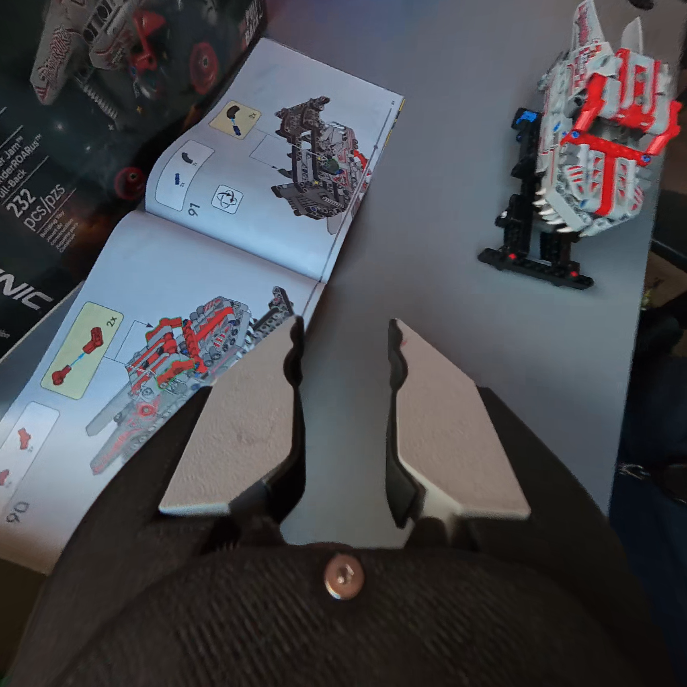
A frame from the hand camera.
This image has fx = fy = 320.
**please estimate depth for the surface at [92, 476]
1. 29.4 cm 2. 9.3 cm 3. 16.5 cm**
3. 16.5 cm

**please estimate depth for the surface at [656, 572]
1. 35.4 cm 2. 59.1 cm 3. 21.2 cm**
3. 21.2 cm

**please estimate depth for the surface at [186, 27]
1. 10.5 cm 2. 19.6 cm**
2. 19.6 cm

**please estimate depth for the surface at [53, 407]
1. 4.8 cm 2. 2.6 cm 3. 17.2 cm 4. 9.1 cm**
3. 17.2 cm

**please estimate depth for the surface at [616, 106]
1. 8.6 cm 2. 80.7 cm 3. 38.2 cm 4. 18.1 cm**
4. 18.1 cm

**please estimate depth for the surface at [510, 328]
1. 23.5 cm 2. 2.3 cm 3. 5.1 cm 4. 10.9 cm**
1. 23.5 cm

